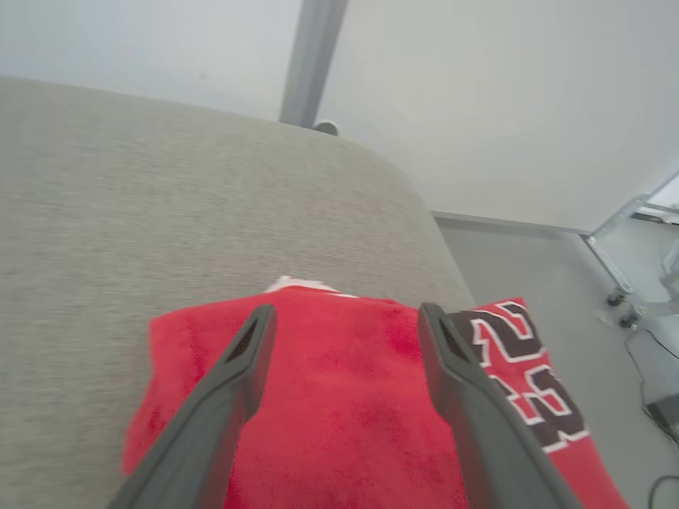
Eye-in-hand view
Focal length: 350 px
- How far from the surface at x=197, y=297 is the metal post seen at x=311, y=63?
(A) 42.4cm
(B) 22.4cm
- (A) 42.4cm
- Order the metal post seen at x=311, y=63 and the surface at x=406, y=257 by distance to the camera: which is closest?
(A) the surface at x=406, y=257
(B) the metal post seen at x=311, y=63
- (A) the surface at x=406, y=257
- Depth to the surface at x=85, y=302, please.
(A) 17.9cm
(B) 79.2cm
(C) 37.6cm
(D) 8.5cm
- (A) 17.9cm
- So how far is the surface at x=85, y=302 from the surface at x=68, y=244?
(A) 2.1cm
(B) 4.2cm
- (B) 4.2cm
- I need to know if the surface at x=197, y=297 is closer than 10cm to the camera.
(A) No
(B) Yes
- (A) No
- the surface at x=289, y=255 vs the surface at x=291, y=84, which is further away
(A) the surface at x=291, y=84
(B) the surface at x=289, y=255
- (A) the surface at x=291, y=84
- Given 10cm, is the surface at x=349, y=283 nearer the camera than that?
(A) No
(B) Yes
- (A) No
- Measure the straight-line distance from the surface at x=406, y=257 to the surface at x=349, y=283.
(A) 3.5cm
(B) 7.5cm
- (B) 7.5cm
